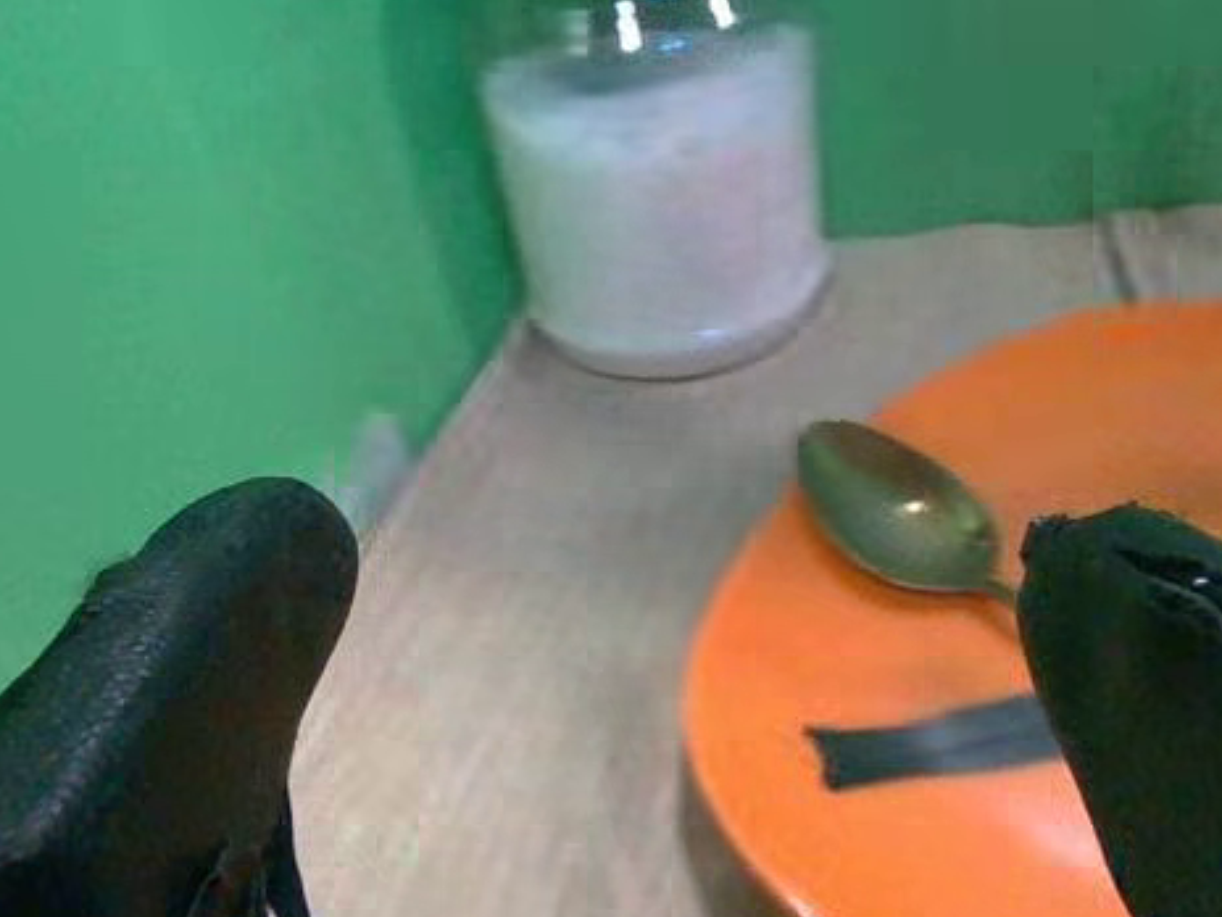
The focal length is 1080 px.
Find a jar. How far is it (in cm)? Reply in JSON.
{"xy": [643, 43], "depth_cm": 31.7}
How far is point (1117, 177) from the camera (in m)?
0.401
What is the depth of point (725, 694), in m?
0.251
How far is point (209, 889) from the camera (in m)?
0.072
